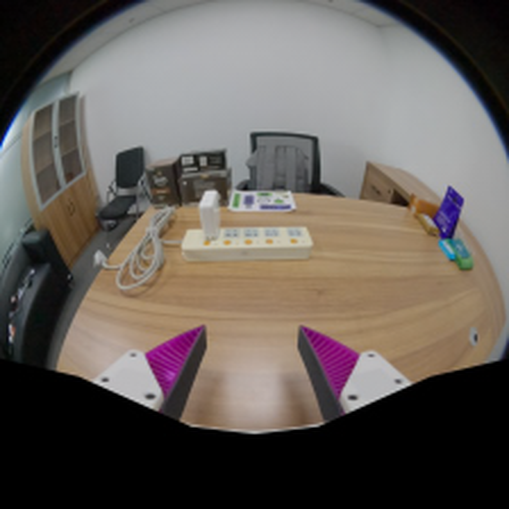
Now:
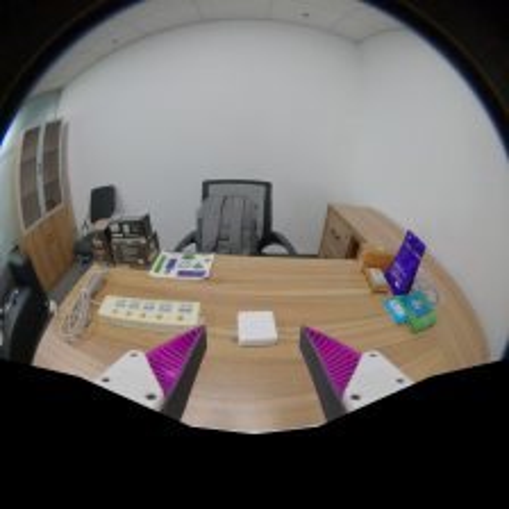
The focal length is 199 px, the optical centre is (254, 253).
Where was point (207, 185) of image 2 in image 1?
[255, 137]
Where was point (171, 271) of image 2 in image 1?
[252, 206]
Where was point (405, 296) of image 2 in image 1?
[451, 240]
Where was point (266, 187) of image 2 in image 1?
[314, 141]
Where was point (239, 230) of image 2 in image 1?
[294, 178]
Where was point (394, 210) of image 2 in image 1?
[424, 173]
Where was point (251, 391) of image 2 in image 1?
[375, 305]
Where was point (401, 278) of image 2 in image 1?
[446, 224]
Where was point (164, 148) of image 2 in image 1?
[198, 107]
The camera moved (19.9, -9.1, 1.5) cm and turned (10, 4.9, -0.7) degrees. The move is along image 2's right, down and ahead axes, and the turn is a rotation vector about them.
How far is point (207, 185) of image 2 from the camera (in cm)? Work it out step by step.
Same point in image 1: (255, 137)
Lens distortion: too large to triangulate
Depth by eye ≈ 109.4 cm
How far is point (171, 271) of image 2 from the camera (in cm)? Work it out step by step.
Same point in image 1: (252, 206)
Lens distortion: too large to triangulate
Depth by eye ≈ 56.8 cm
